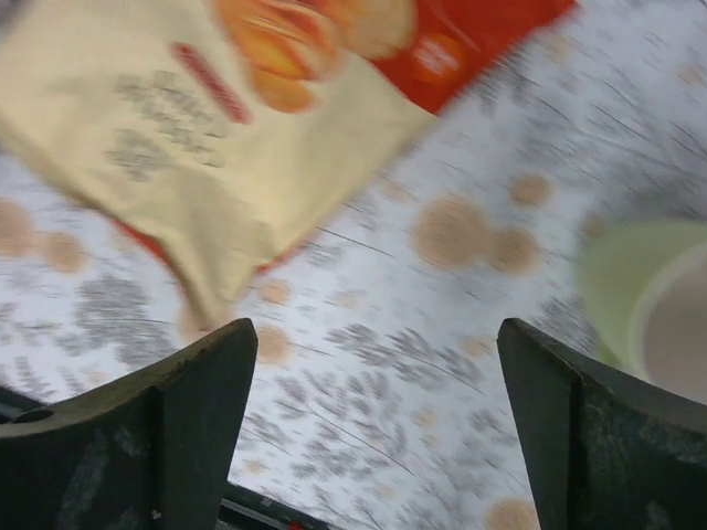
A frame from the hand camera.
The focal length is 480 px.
Need depth of point (150, 277) from the camera. Measure in centimetres.
32.2 cm
Please tell me the depth of point (690, 230) as seen from the camera. Measure in centimetres.
21.2 cm
Work out how far point (254, 500) is from the camera's viewpoint. Measure in centimetres.
35.8 cm
the depth at point (144, 288) in centimetres?
32.4 cm
Tell me the distance between point (254, 500) and point (150, 277). Measure in centimetres.
18.2 cm
how about point (7, 94), is it farther than 40 cm from the camera
nope
